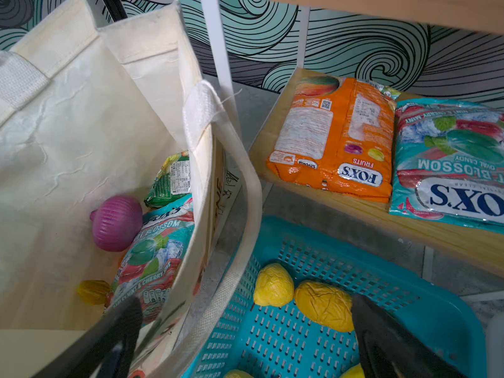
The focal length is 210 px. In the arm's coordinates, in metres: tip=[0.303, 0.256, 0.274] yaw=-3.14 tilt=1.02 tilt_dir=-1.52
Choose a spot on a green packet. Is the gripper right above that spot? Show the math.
Green packet: at (170, 178)
Going straight down, the gripper lands at: (254, 319)
Gap right in the picture ≈ -0.117 m
Gap up in the picture ≈ 0.168 m
Picture right, in the arm's axes = (cos(yaw), sin(yaw)) = (cos(-3.14), sin(-3.14)) = (-1.000, -0.002)
Picture up, in the arm's axes = (-sin(yaw), cos(yaw)) = (0.002, -1.000)
Move = gap right · picture right + gap up · picture up = -0.117 · (-1.000, -0.002) + 0.168 · (0.002, -1.000) = (0.117, -0.168) m
Goal = tip + move = (0.303, 0.256) + (0.117, -0.168) = (0.420, 0.088) m
Length of the move = √(0.117² + (-0.168)²) = 0.205 m
Lined up (within 0.02 m)? 0.205 ≥ 0.02, so no
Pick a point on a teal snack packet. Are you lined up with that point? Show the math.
Teal snack packet: at (156, 258)
Going straight down, the gripper lands at: (254, 319)
Gap right in the picture ≈ -0.109 m
Gap up in the picture ≈ 0.055 m
Picture right, in the arm's axes = (cos(yaw), sin(yaw)) = (cos(-3.14), sin(-3.14)) = (-1.000, -0.002)
Picture up, in the arm's axes = (-sin(yaw), cos(yaw)) = (0.002, -1.000)
Move = gap right · picture right + gap up · picture up = -0.109 · (-1.000, -0.002) + 0.055 · (0.002, -1.000) = (0.109, -0.055) m
Goal = tip + move = (0.303, 0.256) + (0.109, -0.055) = (0.412, 0.201) m
Length of the move = √(0.109² + (-0.055)²) = 0.122 m
Lined up (within 0.02 m)? 0.122 ≥ 0.02, so no
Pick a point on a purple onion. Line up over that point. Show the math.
Purple onion: at (116, 222)
Going straight down, the gripper lands at: (254, 319)
Gap right in the picture ≈ -0.179 m
Gap up in the picture ≈ 0.104 m
Picture right, in the arm's axes = (cos(yaw), sin(yaw)) = (cos(-3.14), sin(-3.14)) = (-1.000, -0.002)
Picture up, in the arm's axes = (-sin(yaw), cos(yaw)) = (0.002, -1.000)
Move = gap right · picture right + gap up · picture up = -0.179 · (-1.000, -0.002) + 0.104 · (0.002, -1.000) = (0.179, -0.104) m
Goal = tip + move = (0.303, 0.256) + (0.179, -0.104) = (0.482, 0.152) m
Length of the move = √(0.179² + (-0.104)²) = 0.207 m
Lined up before the move (within 0.02 m)? 0.207 ≥ 0.02, so no
